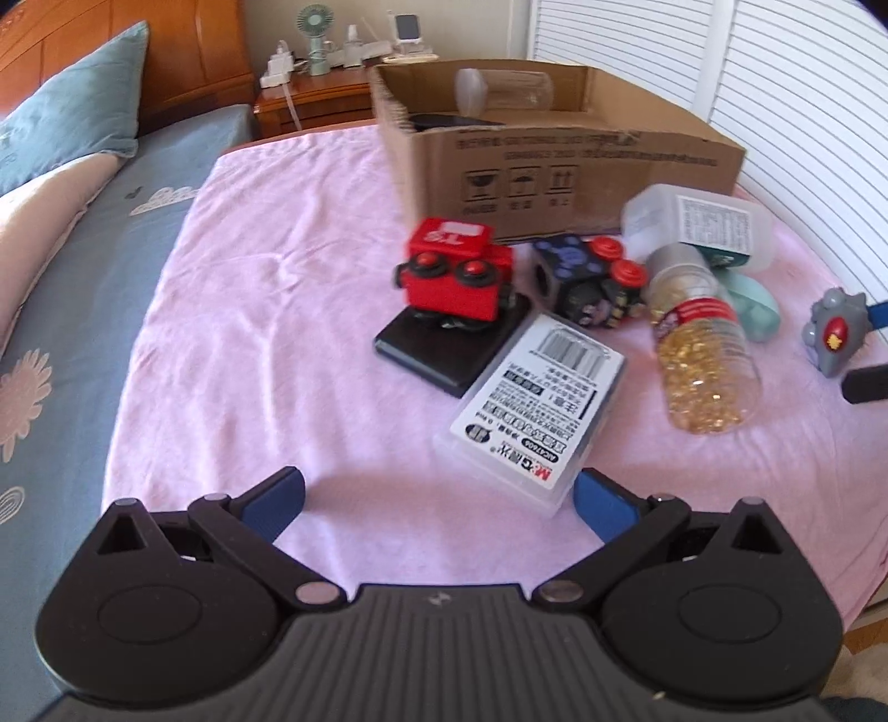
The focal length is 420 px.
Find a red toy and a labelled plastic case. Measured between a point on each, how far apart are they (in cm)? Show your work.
Red toy: at (453, 272), depth ≈ 17.0 cm
Labelled plastic case: at (535, 405), depth ≈ 16.2 cm
Gap across the image ≈ 6.4 cm
Depth gap = 17.0 - 16.2 = 0.8 cm
Distance = sqrt(gap across the image^2 + depth gap^2) = sqrt(6.4^2 + 0.8^2) = 6.4 cm
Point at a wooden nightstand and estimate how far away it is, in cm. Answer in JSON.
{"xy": [311, 100], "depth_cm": 71.3}
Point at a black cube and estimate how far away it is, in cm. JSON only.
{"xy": [588, 280], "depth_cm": 18.7}
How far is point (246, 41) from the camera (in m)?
0.764
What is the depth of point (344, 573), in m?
0.131
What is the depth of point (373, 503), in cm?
14.8
